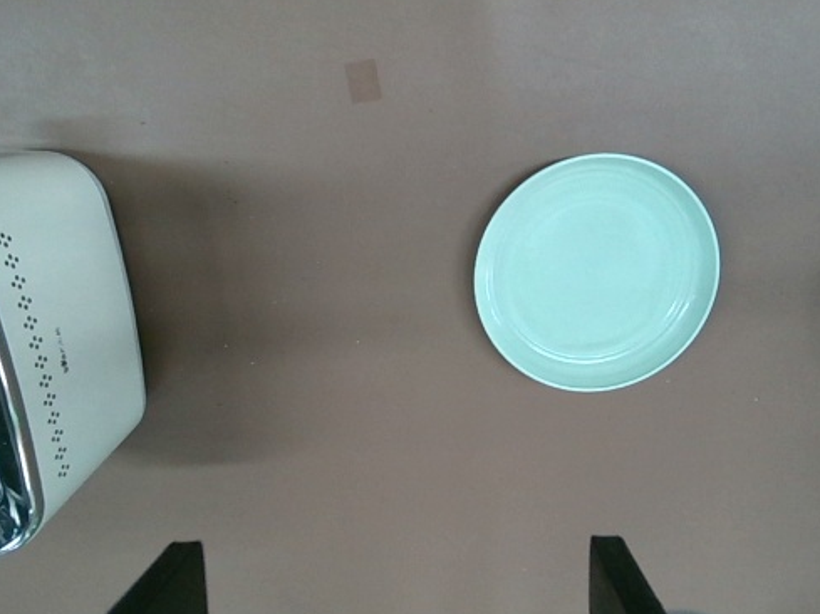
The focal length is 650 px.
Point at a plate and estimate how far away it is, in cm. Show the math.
Pixel: (599, 257)
Endpoints: (475, 272), (718, 272)
Span in the image = 718 - 475 = 243 px
Real span ≈ 20.0 cm
Depth = focal length * real span / span in the image = 650 * 20.0 / 243 = 53.5 cm
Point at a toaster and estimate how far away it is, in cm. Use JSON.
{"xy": [22, 368], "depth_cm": 39.4}
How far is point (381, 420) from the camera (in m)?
0.59
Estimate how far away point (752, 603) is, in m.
0.65
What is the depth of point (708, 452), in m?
0.60
